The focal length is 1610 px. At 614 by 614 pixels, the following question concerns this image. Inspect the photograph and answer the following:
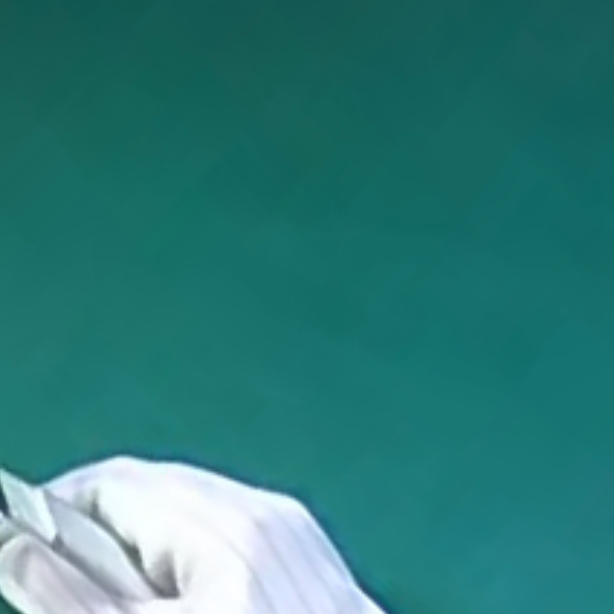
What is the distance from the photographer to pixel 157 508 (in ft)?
1.417

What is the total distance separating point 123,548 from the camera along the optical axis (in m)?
0.435

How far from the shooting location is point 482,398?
530 mm

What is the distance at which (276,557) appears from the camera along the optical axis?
16.76 inches

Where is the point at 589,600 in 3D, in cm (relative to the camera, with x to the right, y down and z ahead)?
(9.1, 9.4, 52.8)

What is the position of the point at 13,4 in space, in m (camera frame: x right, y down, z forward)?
(-0.117, -0.120, 0.631)

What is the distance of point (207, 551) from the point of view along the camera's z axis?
423mm

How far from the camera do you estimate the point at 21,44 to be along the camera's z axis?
0.624 meters

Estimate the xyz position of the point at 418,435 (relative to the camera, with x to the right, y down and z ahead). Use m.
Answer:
(0.037, 0.043, 0.544)

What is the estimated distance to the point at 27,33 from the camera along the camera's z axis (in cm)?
62.7

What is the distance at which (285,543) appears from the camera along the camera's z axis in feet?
1.410

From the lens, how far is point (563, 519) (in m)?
0.523
